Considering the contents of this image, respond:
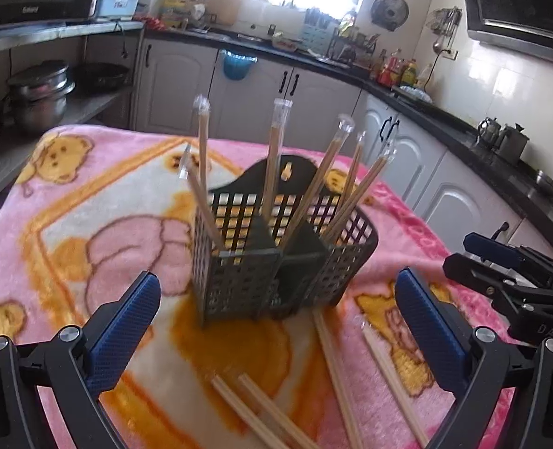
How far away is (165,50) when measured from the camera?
122.2cm

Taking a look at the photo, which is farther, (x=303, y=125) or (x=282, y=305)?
(x=303, y=125)

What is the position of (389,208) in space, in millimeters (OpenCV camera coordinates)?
(247, -31, 597)

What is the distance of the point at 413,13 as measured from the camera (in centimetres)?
154.8

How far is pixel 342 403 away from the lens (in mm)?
245

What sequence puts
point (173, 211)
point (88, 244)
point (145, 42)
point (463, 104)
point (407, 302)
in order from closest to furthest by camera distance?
point (407, 302)
point (88, 244)
point (173, 211)
point (145, 42)
point (463, 104)

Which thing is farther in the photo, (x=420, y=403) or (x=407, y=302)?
(x=420, y=403)

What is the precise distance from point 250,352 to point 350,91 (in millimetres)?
1538

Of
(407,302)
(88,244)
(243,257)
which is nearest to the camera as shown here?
(407,302)

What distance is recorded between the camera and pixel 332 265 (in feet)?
0.957

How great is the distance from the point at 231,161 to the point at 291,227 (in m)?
0.316

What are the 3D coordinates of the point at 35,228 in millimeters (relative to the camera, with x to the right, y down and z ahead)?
(-317, 15, 282)

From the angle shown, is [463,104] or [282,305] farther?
[463,104]

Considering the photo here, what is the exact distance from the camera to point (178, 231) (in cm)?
37.2

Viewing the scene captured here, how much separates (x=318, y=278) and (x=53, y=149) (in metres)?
0.509

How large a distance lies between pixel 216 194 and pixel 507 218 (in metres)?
0.714

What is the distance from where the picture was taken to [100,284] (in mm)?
269

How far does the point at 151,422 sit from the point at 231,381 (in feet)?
0.280

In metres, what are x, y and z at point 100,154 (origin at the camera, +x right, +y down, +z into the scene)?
(-0.330, -0.125, 0.456)

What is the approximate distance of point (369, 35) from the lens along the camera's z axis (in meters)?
1.666

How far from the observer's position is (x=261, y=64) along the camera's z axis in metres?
1.330

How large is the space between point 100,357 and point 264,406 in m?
0.208

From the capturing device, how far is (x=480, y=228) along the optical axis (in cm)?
65.2
